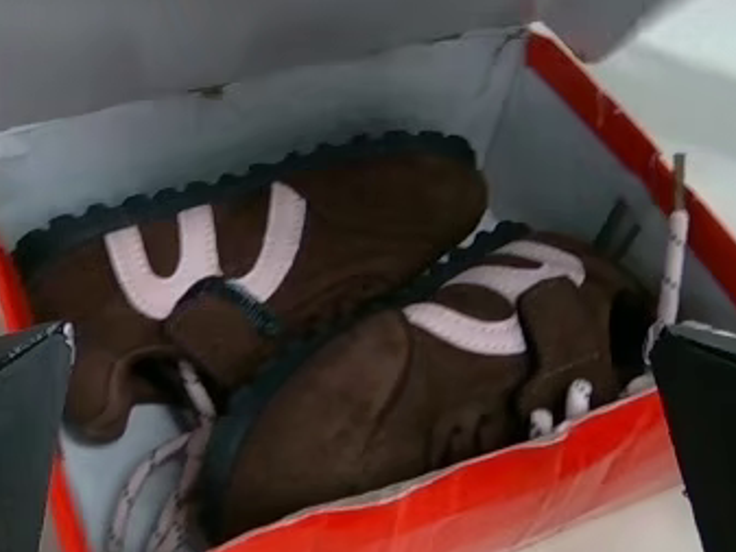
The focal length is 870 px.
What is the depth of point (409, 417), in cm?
23.3
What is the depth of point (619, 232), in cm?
28.2
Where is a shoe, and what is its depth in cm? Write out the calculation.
Position in the image: (523, 332)
Edges: (200, 484), (629, 277)
Size in pixels = √((629 − 200)² + (484 − 277)²) = 476 px
Actual size ≈ 14.4 cm
Distance = focal length × actual size ÷ size in pixels = 870 × 14.4 ÷ 476 = 26.3 cm
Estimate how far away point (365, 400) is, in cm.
23.1
